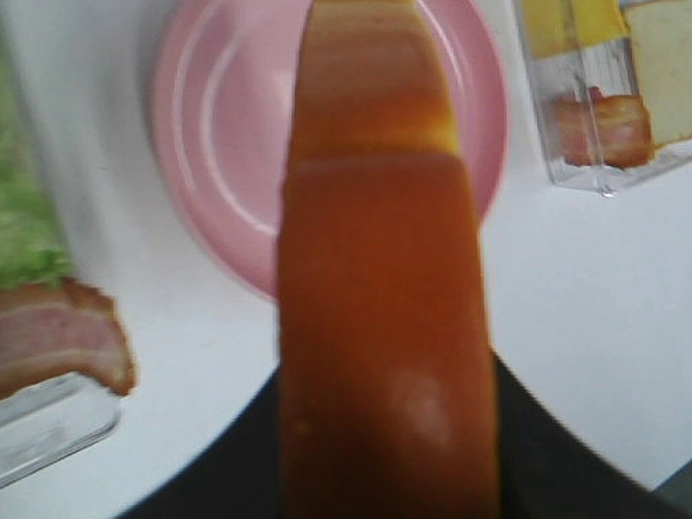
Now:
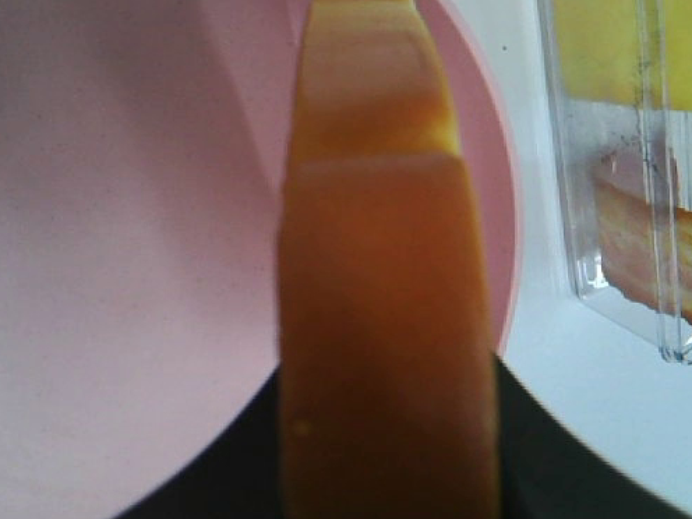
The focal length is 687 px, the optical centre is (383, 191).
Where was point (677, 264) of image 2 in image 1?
[597, 133]
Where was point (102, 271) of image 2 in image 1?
hidden
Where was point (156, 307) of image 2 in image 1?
hidden
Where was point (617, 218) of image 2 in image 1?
[567, 119]
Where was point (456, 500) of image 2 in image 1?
on the gripper
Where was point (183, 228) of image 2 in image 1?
hidden
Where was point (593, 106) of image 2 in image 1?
[547, 58]
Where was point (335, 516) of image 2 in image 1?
on the gripper
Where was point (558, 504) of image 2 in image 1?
on the gripper
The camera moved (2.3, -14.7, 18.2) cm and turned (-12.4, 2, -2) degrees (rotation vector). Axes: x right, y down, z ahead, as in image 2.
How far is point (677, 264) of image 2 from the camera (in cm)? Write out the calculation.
In image 1: (597, 133)
Lens distortion: small
Corrected for the turn = (597, 133) rotated by (12.4, -2, 2) degrees = (584, -13)
Shift in y = -13 - 264 = -277 px
Pixels from centre = -13 - 191 = -204 px
Depth = (focal length × move down - pixels from centre × move ahead) / shift = (687 × (-14.7) - (-204) × 18.2) / (-277) = (-10098.9 - (-3712.8)) / (-277) = -6386.1 / (-277) = 23.1 cm
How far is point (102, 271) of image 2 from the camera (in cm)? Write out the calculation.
In image 1: hidden, so can't triangulate
Depth ≈ 17.2 cm
